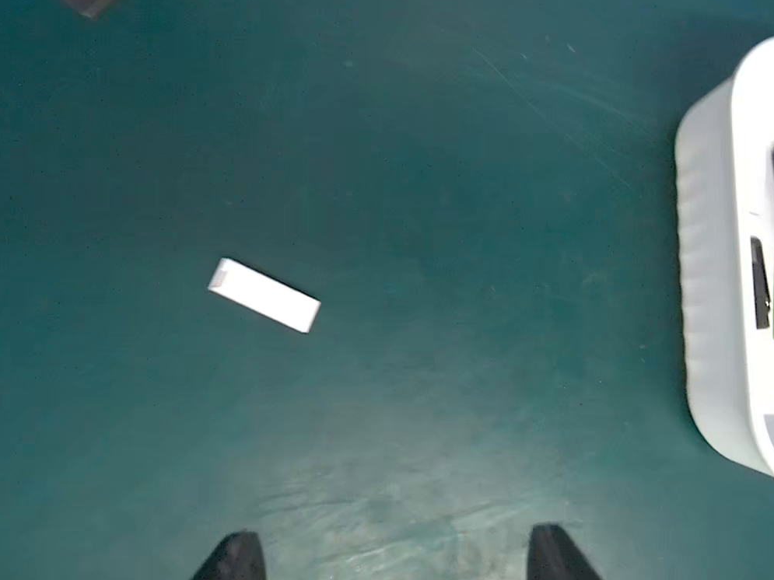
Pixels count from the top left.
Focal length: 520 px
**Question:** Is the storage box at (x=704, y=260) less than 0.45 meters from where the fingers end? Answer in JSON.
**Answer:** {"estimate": true}

